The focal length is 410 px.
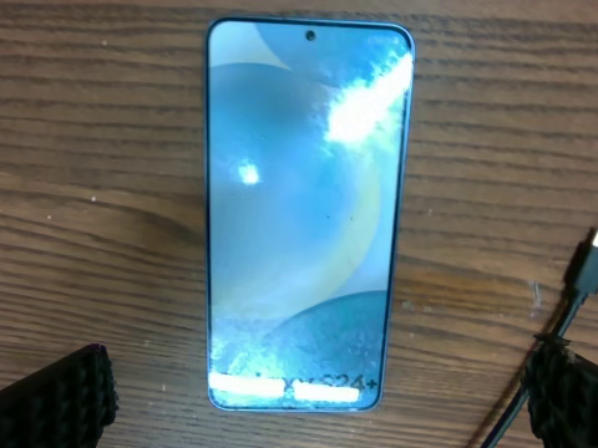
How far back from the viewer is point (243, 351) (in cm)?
16.9

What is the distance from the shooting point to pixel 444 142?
161 millimetres

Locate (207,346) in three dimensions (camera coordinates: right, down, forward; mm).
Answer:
(-38, 51, 170)

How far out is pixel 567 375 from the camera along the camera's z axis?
0.081 metres

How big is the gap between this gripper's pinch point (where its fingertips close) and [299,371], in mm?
81

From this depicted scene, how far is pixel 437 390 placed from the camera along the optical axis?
0.609ft

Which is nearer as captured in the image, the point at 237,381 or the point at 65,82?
the point at 65,82

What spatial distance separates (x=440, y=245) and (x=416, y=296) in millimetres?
25

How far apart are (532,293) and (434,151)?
0.260 ft

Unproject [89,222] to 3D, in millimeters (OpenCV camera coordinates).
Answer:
(-84, -1, 164)

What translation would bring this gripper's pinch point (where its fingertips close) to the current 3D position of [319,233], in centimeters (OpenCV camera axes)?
(0.7, -3.0, 6.3)

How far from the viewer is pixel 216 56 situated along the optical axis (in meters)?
0.144

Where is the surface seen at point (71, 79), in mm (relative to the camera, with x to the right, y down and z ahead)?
(-84, -54, 152)

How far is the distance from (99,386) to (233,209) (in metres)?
0.082

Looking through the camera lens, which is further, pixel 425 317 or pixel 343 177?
pixel 425 317

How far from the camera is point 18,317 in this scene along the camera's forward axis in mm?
171

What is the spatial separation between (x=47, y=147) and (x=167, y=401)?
0.118 metres

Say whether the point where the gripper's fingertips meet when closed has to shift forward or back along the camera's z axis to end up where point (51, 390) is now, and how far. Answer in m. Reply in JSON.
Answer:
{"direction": "back", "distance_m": 0.025}

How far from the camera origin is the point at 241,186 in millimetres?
154

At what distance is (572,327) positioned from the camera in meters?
0.181

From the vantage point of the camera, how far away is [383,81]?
0.147 m

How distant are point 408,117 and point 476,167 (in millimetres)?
39

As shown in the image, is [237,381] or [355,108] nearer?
[355,108]

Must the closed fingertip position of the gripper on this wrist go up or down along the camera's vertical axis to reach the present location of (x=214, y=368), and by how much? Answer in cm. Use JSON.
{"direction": "down", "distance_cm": 2.7}
